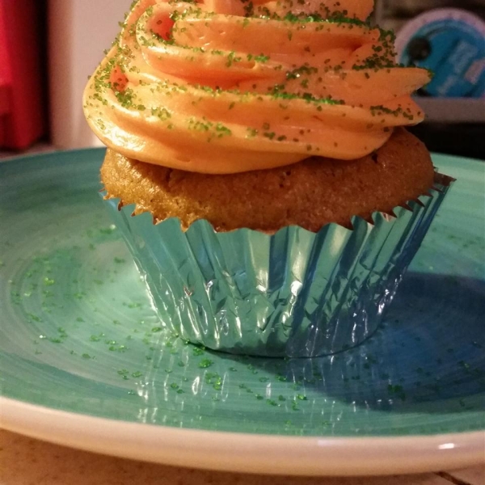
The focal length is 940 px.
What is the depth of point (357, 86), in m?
0.197
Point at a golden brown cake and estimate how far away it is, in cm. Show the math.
Position in the image: (276, 189)
Edges: (111, 196), (431, 179)
Size in the image = √((431 − 111)² + (196 − 179)²) = 320 px
True size ≈ 6.7 cm
Depth = focal length × true size ÷ size in the image = 940 × 6.7 ÷ 320 = 19.7 cm
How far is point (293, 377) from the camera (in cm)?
19.8
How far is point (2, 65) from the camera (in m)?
0.387
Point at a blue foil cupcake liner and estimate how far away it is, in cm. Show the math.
Position in the image: (276, 278)
Edges: (148, 285), (405, 268)
Size in the image = √((405 − 148)² + (285 − 268)²) = 258 px
True size ≈ 5.7 cm
Depth = focal length × true size ÷ size in the image = 940 × 5.7 ÷ 258 = 20.8 cm
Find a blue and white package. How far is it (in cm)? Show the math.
Position in the image: (447, 52)
Edges: (417, 16), (484, 96)
Size in the image = √((484 − 417)² + (96 − 16)²) = 104 px
True size ≈ 4.4 cm
Depth = focal length × true size ÷ size in the image = 940 × 4.4 ÷ 104 = 39.8 cm
